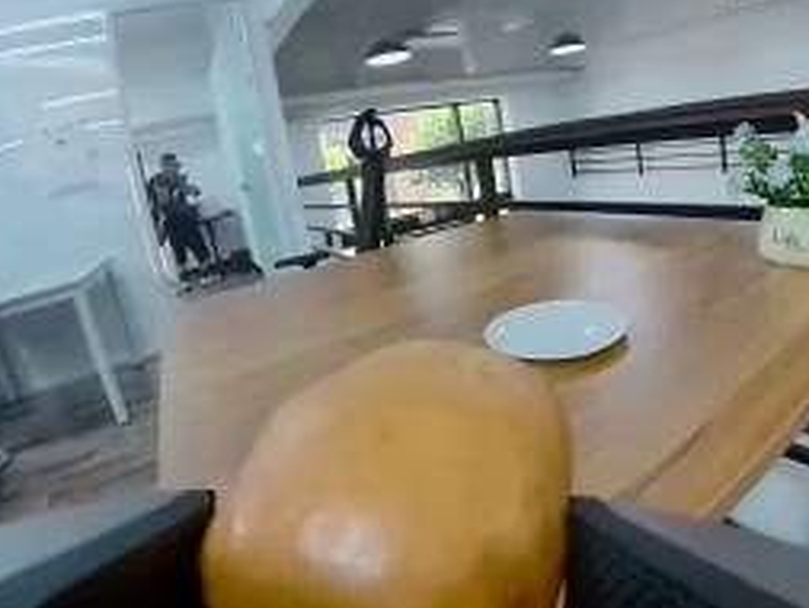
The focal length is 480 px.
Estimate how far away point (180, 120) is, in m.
3.636
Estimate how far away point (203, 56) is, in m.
3.561
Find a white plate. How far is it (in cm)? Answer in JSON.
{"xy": [557, 334], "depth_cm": 50.1}
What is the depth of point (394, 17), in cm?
535.6
